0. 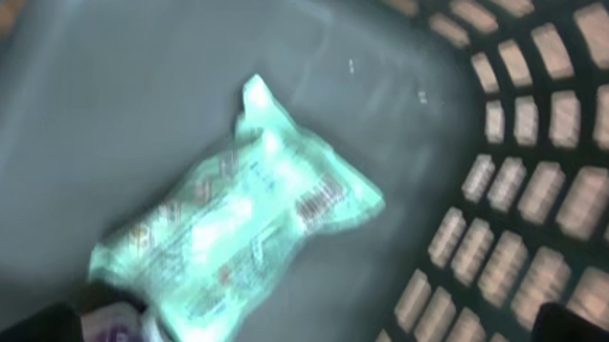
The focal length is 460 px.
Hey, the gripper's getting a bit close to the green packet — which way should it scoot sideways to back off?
right
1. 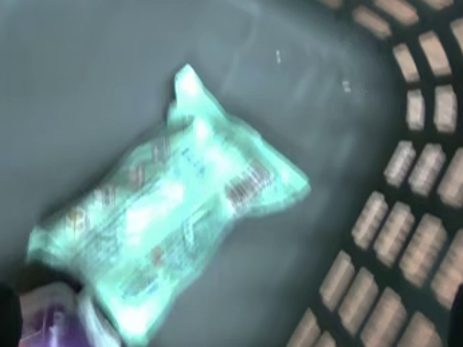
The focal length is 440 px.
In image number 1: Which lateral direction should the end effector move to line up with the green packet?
left
